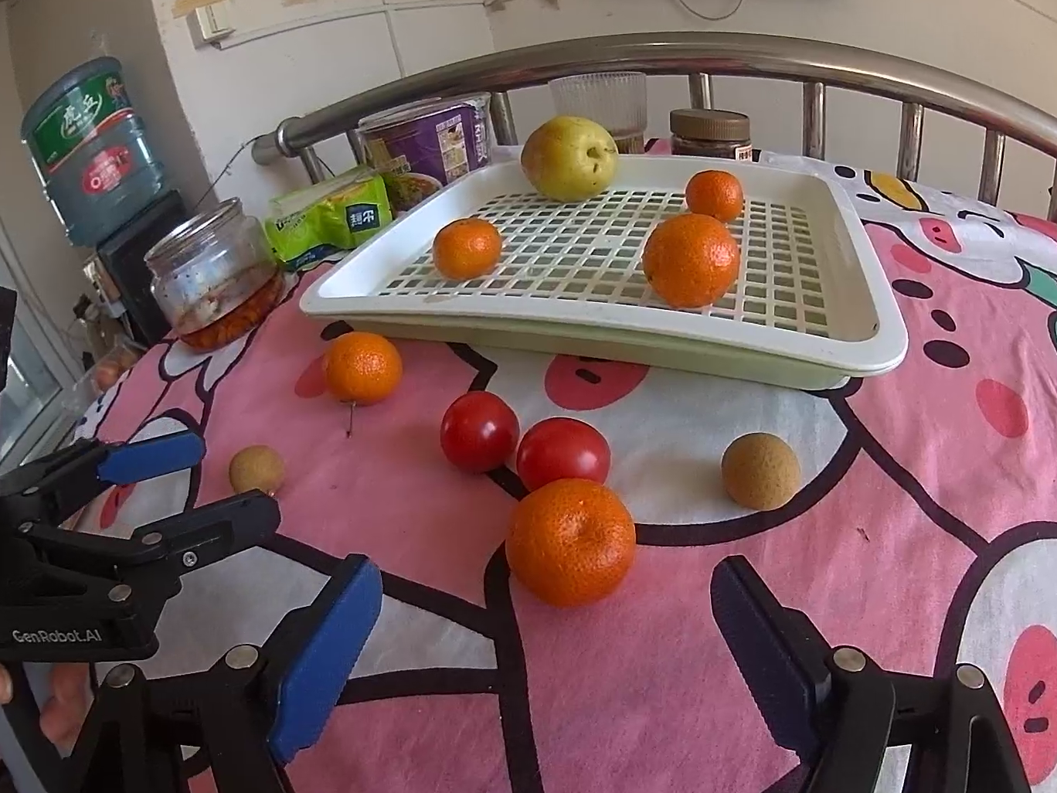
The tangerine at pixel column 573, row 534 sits 5 inches from the camera.
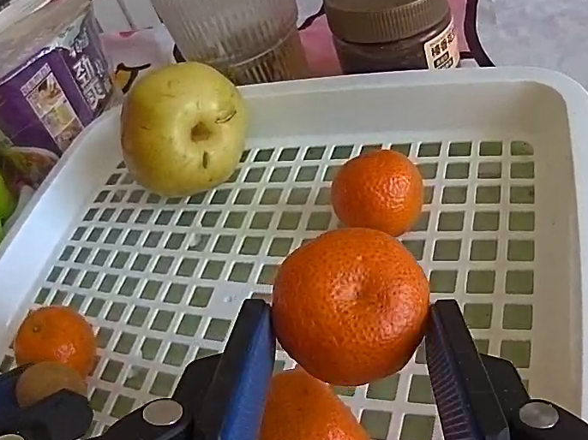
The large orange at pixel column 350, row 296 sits 4 inches from the camera.
